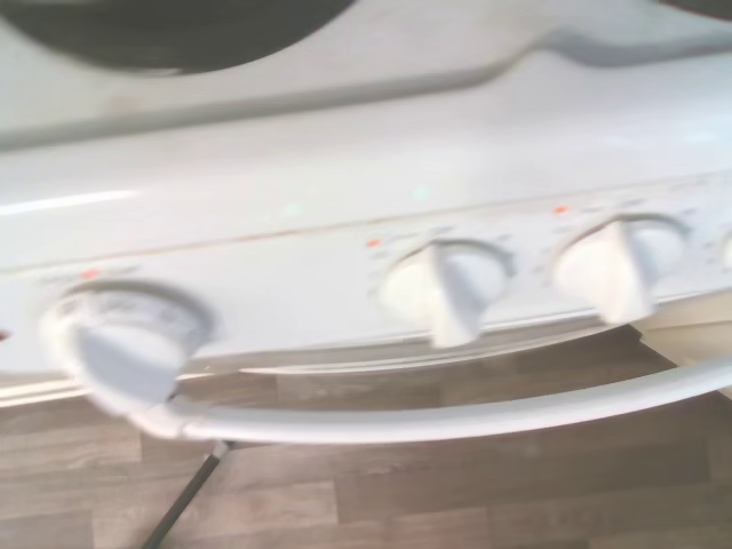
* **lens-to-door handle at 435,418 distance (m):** 0.357
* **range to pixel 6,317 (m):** 0.274
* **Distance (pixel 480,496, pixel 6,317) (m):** 0.938
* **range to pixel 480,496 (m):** 1.093
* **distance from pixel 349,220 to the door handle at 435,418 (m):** 0.152
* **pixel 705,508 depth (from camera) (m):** 1.089
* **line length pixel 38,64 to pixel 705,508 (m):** 1.146
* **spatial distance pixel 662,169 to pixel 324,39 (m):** 0.126
